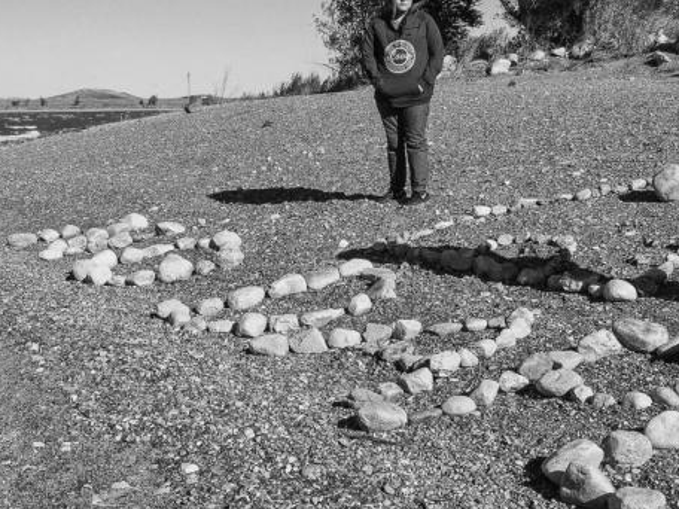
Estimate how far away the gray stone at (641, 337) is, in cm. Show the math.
Opposite edges: (612, 330), (669, 338)
True span ≈ 30.0 cm
Span in the image = sqrt((669 - 612)^2 + (338 - 330)^2) = 58 px
Focal length ≈ 770 px
Depth = focal length * true span / span in the image = 770 * 30.0 / 58 = 398.3 cm
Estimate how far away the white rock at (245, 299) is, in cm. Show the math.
Opposite edges: (226, 303), (265, 293)
True span ≈ 27.2 cm
Span in the image = sqrt((265 - 226)^2 + (303 - 293)^2) = 40 px
Depth = focal length * true span / span in the image = 770 * 27.2 / 40 = 523.6 cm
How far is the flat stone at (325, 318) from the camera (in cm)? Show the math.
Opposite edges: (299, 320), (345, 313)
True span ≈ 28.6 cm
Span in the image = sqrt((345 - 299)^2 + (320 - 313)^2) = 47 px
Depth = focal length * true span / span in the image = 770 * 28.6 / 47 = 468.6 cm
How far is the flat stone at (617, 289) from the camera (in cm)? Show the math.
Opposite edges: (601, 292), (637, 292)
True span ≈ 22.3 cm
Span in the image = 637 - 601 = 36 px
Depth = focal length * true span / span in the image = 770 * 22.3 / 36 = 477.0 cm
